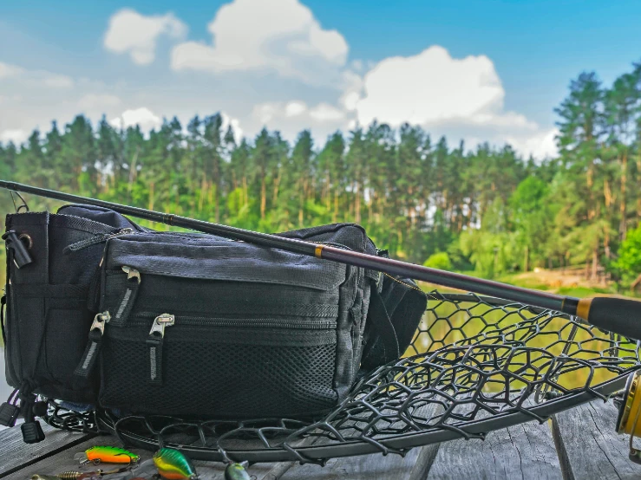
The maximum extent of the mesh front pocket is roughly 19 centimeters.
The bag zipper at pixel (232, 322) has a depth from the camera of 67 centimeters.
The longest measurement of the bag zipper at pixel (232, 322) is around 17 centimeters.
